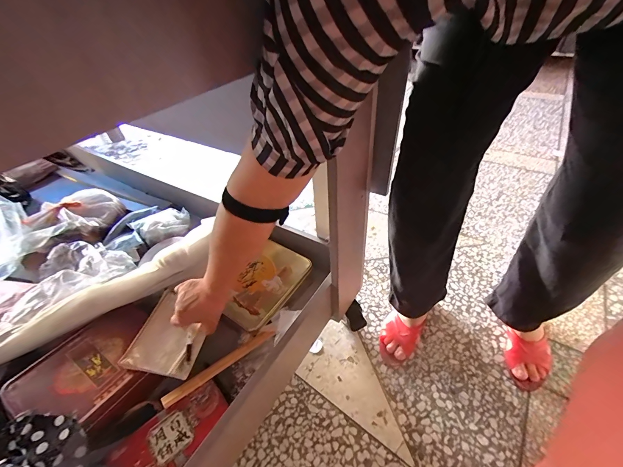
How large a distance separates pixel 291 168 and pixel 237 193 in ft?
0.270

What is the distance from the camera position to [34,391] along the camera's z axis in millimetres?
520

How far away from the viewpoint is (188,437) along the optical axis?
0.465m

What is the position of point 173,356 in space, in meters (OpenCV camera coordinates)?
(-0.260, 0.232, 0.552)

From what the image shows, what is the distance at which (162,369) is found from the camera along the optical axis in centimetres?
53.4

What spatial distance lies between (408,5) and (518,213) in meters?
1.201

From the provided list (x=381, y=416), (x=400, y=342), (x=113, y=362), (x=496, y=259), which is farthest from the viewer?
(x=496, y=259)

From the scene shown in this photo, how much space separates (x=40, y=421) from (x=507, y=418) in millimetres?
870

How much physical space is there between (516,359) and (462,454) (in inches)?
9.75

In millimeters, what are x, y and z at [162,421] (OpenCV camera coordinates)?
(-247, 313, 486)

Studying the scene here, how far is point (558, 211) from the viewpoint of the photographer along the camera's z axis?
1.544 feet

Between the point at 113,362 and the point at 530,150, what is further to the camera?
the point at 530,150

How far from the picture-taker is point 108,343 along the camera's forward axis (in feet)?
1.949

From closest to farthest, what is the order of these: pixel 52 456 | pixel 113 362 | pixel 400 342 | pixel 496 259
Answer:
1. pixel 52 456
2. pixel 113 362
3. pixel 400 342
4. pixel 496 259

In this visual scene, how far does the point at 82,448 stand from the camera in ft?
1.483

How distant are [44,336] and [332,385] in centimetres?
63.7

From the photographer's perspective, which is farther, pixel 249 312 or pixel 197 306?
pixel 249 312

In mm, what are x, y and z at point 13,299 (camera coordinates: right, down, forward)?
(-679, 151, 666)

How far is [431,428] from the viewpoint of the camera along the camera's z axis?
0.618 meters

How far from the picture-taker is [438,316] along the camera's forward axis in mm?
810

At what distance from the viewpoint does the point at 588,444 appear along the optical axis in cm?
23.9

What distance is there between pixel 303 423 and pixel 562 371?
0.614m

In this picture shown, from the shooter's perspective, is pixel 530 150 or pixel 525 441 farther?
pixel 530 150
